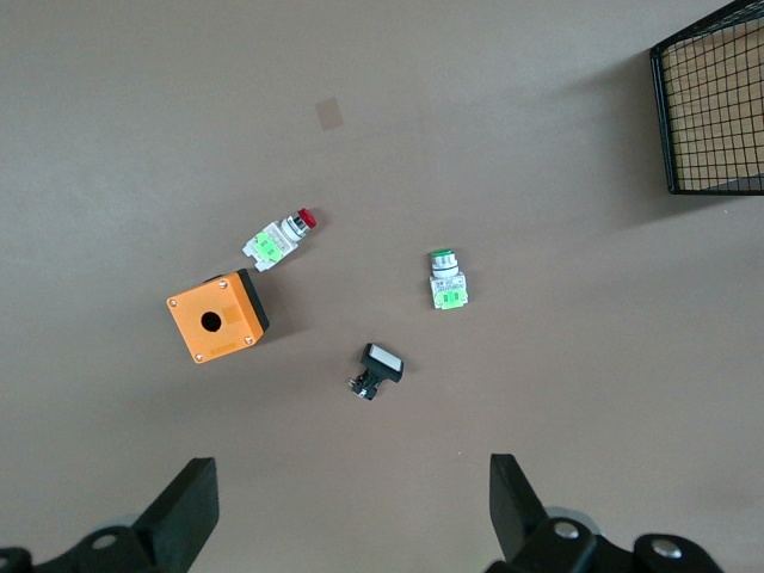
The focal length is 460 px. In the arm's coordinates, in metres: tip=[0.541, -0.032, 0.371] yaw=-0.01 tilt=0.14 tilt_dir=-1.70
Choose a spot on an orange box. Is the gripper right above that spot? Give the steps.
Orange box: pixel (221, 319)
Going straight down, the gripper lands at: (381, 270)
Offset right in the picture ≈ -0.168 m
Offset up in the picture ≈ -0.037 m
Picture right, in the arm's axes = (cos(yaw), sin(yaw)) = (cos(-0.01), sin(-0.01)) = (1.000, -0.010)
Picture up, in the arm's axes = (-sin(yaw), cos(yaw)) = (0.010, 1.000)
Move = offset right × picture right + offset up × picture up = -0.168 × (1.000, -0.010) + (-0.037) × (0.010, 1.000) = (-0.168, -0.035) m
New position = tip + move = (0.541, -0.032) + (-0.168, -0.035) = (0.373, -0.067) m
Length of the move = √((-0.168)² + (-0.035)²) = 0.172 m
Lined up (within 0.02 m)? 0.172 ≥ 0.02, so no
